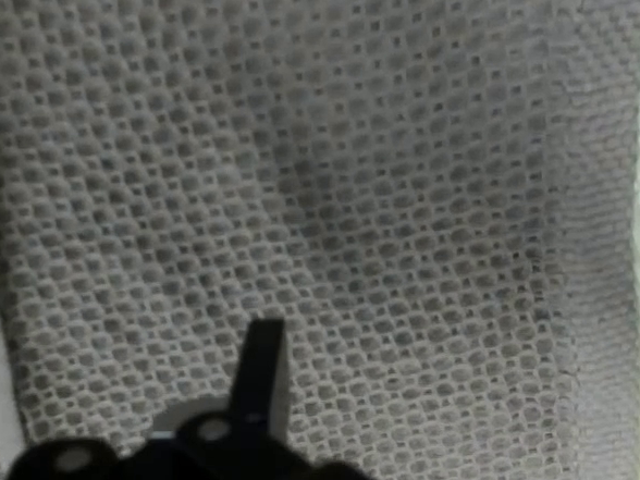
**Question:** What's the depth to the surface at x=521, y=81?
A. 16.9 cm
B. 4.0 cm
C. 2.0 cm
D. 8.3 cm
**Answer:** A

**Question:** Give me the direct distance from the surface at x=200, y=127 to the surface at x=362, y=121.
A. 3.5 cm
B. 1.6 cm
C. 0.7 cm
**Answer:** A

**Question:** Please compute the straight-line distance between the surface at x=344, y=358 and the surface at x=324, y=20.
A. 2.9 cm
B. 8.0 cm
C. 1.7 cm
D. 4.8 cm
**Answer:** B

